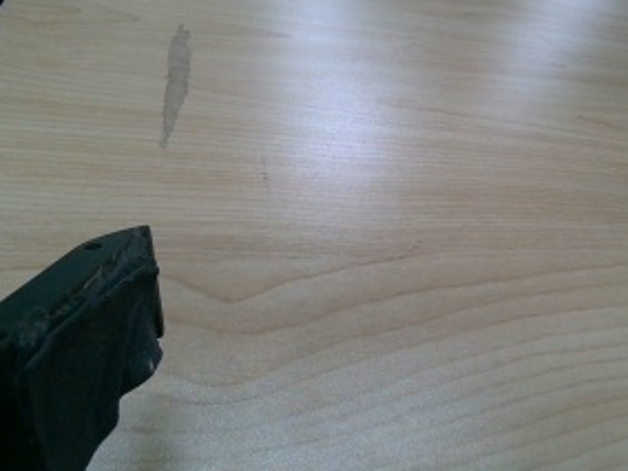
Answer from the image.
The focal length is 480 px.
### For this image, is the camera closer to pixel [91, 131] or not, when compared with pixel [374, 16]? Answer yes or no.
Yes.

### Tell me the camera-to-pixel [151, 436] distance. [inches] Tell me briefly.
About 4.3 inches from the camera.

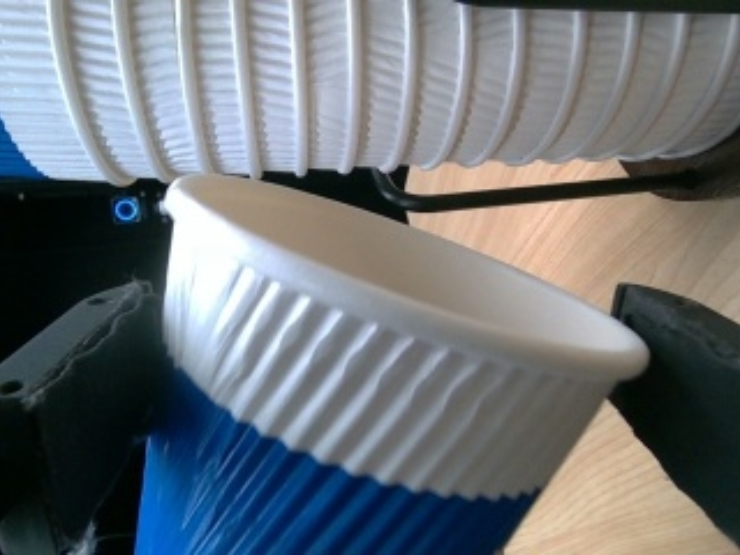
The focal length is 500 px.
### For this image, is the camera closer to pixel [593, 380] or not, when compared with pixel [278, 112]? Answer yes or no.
Yes.

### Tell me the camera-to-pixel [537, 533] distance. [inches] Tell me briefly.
About 14.3 inches from the camera.

